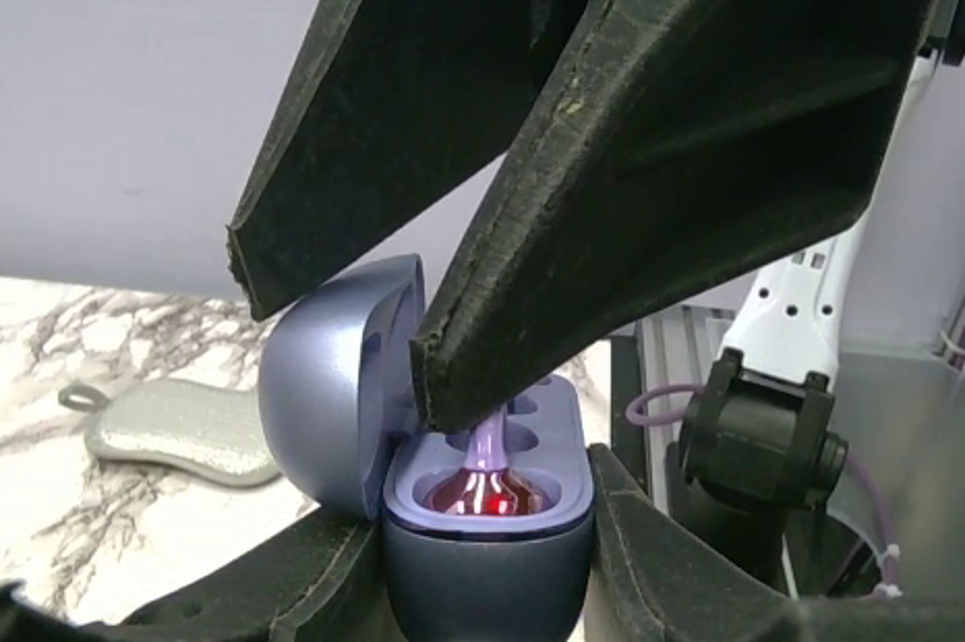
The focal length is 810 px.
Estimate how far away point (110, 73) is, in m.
0.689
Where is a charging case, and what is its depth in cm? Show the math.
Pixel: (489, 591)
Edge pixels: (322, 288), (575, 626)
Apparent size = √((575 - 322)² + (626 - 288)²) = 422 px
Physical size ≈ 5.4 cm
Depth = focal length × physical size / apparent size = 810 × 5.4 / 422 = 10.4 cm
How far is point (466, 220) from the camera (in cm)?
73.7
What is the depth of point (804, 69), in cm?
11.2
